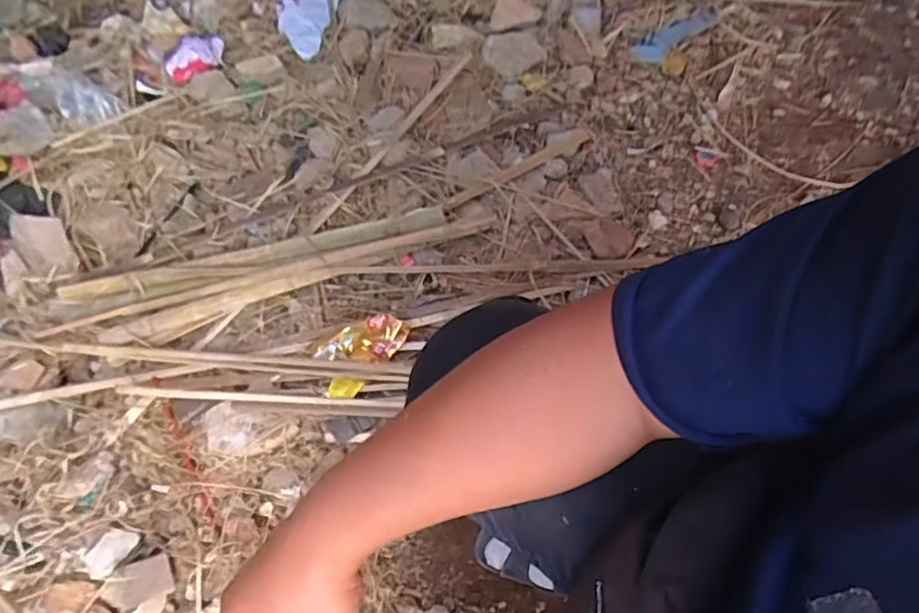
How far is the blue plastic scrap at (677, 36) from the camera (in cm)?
109.9
